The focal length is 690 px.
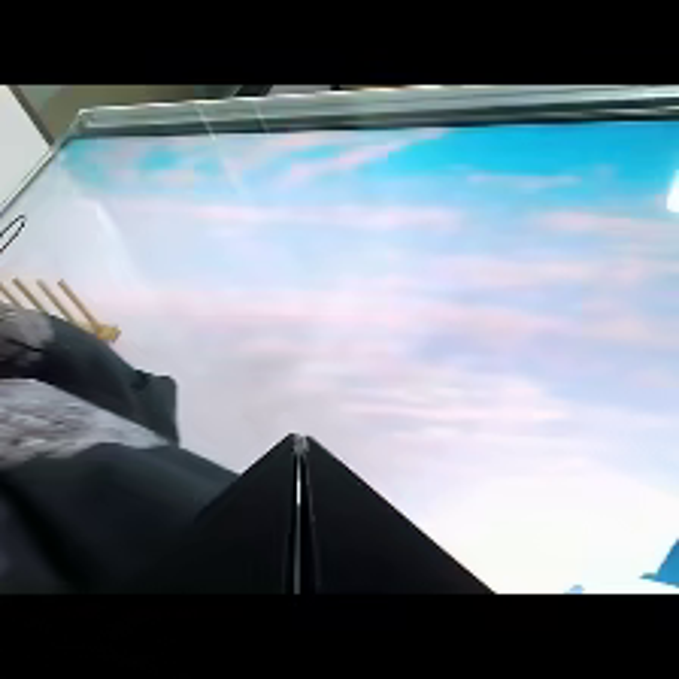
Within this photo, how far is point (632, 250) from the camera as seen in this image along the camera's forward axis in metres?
0.60

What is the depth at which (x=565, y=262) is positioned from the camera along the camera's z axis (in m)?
0.62

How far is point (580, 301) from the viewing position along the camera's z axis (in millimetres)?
600

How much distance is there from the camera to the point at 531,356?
591mm

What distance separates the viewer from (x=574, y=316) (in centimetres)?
59.4

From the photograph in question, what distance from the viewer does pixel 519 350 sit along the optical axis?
59.6cm

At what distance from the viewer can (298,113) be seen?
0.92m

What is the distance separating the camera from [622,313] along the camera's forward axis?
580mm
